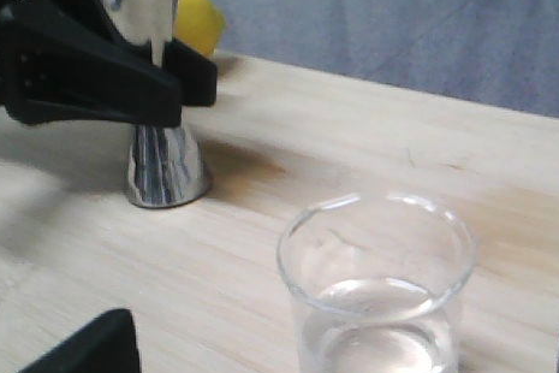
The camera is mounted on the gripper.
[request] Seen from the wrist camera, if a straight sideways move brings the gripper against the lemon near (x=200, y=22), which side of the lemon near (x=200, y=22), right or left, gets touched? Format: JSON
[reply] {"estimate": "right"}
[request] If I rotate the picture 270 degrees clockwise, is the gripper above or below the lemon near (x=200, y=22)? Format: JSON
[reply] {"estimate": "above"}
